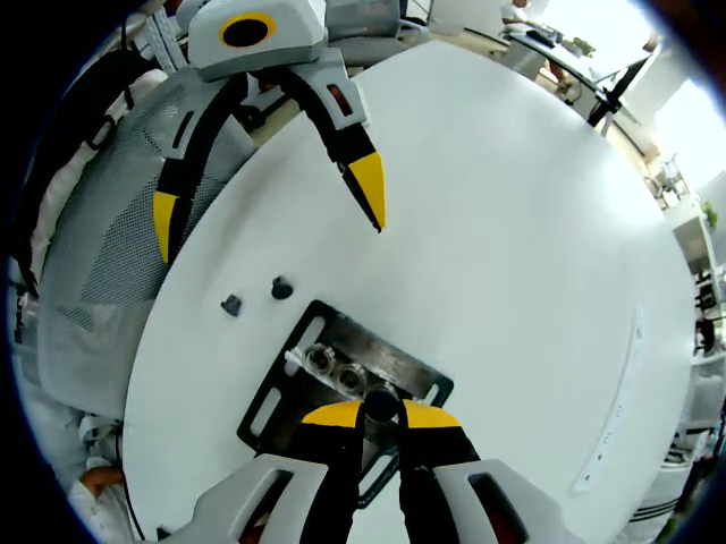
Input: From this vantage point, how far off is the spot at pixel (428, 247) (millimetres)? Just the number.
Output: 214
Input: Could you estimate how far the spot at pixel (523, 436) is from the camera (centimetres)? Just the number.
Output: 17.6
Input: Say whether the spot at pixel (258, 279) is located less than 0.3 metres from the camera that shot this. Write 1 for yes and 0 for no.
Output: 1
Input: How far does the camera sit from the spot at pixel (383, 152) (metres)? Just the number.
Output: 0.237
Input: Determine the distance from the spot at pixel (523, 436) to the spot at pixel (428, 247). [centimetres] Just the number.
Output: 22.0
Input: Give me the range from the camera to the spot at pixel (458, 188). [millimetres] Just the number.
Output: 230
